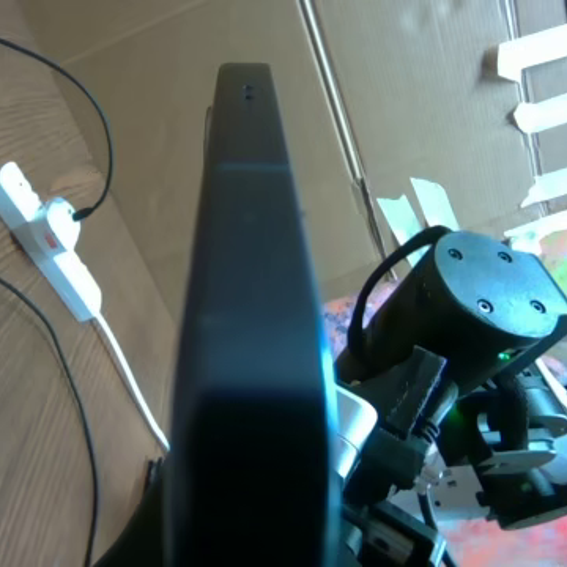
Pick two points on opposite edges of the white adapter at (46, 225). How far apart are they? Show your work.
True span ≈ 20.1 cm
Edge pixels: (2, 167), (102, 300)
Span in the image = √((102 − 2)² + (300 − 167)²) = 166 px
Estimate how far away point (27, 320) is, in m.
0.524
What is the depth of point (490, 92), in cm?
87.0
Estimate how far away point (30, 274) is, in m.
0.564
